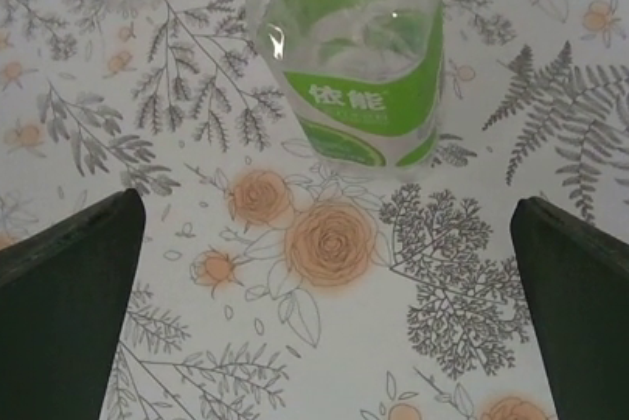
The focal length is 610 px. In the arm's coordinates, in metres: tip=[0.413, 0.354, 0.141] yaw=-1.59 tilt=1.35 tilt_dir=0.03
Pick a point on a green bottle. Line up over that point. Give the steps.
Green bottle: pixel (351, 25)
Going straight down, the gripper lands at: (387, 309)
Gap right in the image: about 0.005 m, ignoring height (the point only appears left of the landing spot because of the viewpoint)
Gap up in the image: about 0.064 m
Image right, in the arm's axes = (cos(yaw), sin(yaw)) = (cos(-1.59), sin(-1.59)) = (-0.019, -1.000)
Image up, in the arm's axes = (-sin(yaw), cos(yaw)) = (1.000, -0.019)
Move = gap right * image right + gap up * image up = 0.005 * (-0.019, -1.000) + 0.064 * (1.000, -0.019) = (0.064, -0.006) m
Goal = tip + move = (0.413, 0.354) + (0.064, -0.006) = (0.477, 0.348) m
Distance to move = sqrt(0.064^2 + (-0.006)^2) = 0.064 m
Lined up before the move (within 0.02 m)? 0.064 >= 0.02, so no
